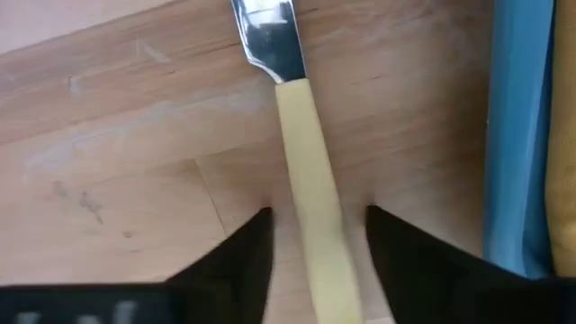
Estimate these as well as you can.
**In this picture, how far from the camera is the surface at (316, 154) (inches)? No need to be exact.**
3

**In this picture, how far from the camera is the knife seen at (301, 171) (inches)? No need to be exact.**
3

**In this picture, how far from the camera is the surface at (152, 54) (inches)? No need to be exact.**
3

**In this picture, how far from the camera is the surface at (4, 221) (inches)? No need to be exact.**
4

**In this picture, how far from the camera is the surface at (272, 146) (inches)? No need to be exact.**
4

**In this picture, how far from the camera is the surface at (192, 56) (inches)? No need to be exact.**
3

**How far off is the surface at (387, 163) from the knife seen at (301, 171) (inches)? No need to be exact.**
1

